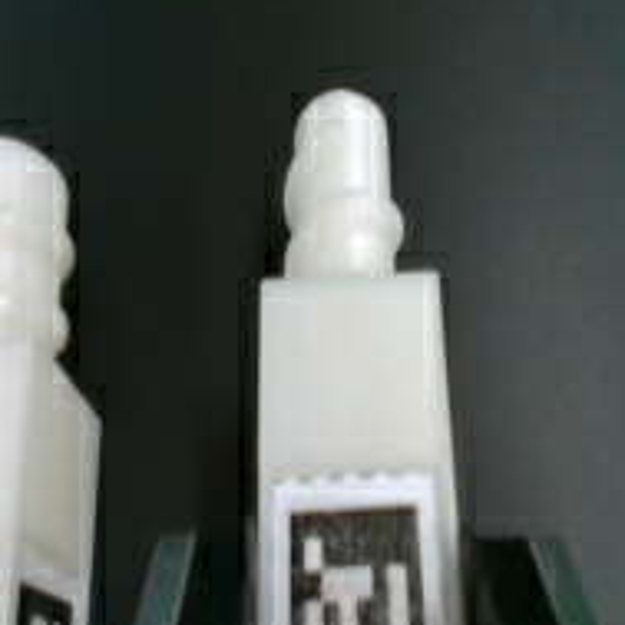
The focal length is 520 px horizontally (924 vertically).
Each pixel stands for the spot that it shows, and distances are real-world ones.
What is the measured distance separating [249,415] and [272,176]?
3.4 cm

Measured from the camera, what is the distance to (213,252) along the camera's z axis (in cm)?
12.3

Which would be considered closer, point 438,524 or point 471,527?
point 438,524

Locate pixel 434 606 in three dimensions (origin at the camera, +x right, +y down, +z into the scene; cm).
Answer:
(1.8, 2.4, 7.7)

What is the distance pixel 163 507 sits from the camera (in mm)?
111

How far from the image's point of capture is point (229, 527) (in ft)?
0.360

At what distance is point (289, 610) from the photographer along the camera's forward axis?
7.8cm

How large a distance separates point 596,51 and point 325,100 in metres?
0.081

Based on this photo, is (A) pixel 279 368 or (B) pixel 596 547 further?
(B) pixel 596 547

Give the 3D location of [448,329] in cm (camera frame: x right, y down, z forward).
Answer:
(3.1, 0.2, 11.8)

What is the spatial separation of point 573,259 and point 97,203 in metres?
0.113

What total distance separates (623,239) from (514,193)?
0.025 meters

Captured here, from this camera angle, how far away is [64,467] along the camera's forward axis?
0.097 meters

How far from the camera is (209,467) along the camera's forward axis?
0.112m

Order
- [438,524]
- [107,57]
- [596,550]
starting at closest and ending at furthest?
[438,524] → [596,550] → [107,57]

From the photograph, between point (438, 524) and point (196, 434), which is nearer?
point (438, 524)

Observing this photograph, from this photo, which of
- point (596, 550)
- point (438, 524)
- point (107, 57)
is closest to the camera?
point (438, 524)

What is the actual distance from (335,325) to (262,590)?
26 mm

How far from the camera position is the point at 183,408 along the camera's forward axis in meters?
0.115

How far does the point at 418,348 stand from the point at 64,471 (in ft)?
0.213

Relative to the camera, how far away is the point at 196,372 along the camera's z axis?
0.383 feet

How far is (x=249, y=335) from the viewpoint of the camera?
4.66 inches

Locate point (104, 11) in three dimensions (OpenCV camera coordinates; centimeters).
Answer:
(-5.5, -4.4, 13.8)
